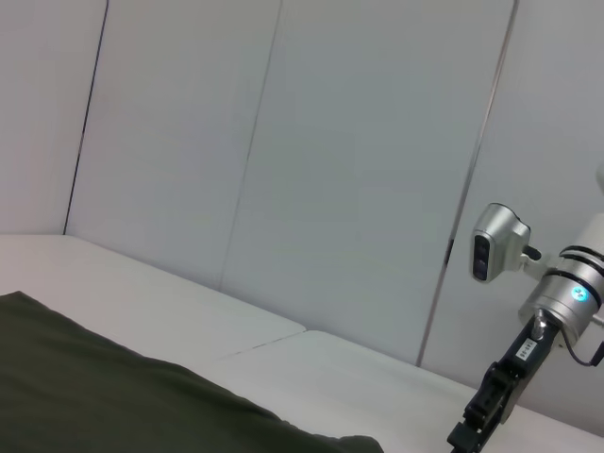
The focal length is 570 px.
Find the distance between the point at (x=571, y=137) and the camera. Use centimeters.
80.3 centimeters from the camera.
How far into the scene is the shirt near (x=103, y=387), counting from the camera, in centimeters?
Around 55.9 centimeters.
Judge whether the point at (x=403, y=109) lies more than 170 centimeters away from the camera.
no
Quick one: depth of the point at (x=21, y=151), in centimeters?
Maybe 105.6 centimeters.
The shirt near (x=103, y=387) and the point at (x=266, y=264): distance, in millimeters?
Somewhere around 480 millimeters.
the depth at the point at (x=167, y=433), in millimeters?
Roughly 503 millimeters from the viewpoint.
